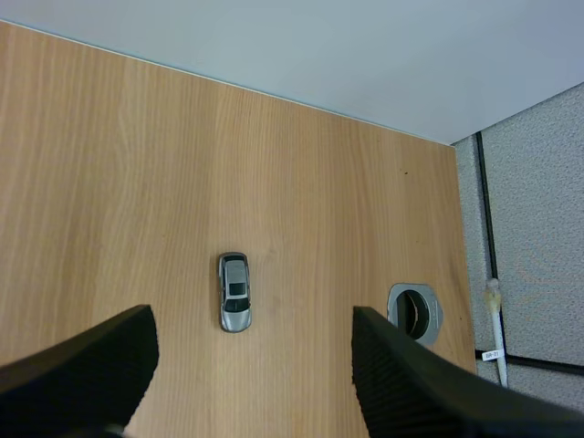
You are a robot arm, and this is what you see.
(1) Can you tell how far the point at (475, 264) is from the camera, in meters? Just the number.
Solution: 0.446
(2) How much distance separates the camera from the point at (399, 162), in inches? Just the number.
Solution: 17.2
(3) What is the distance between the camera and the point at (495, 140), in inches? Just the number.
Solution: 17.1
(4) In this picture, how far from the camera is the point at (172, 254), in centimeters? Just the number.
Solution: 30.1
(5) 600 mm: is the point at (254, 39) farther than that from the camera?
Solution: No
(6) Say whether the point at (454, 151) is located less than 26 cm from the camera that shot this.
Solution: No
